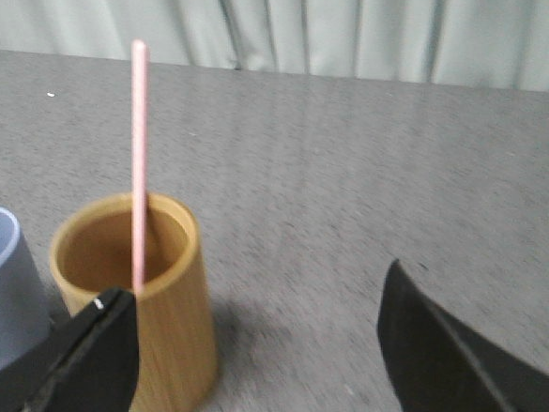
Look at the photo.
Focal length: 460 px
### aim check on the pale pink chopstick @ (x=139, y=47), tolerance 5 cm
no

### Please estimate how far the pale pink chopstick @ (x=139, y=47) lies ahead of the gripper tips along its pointing axis.
17.2 cm

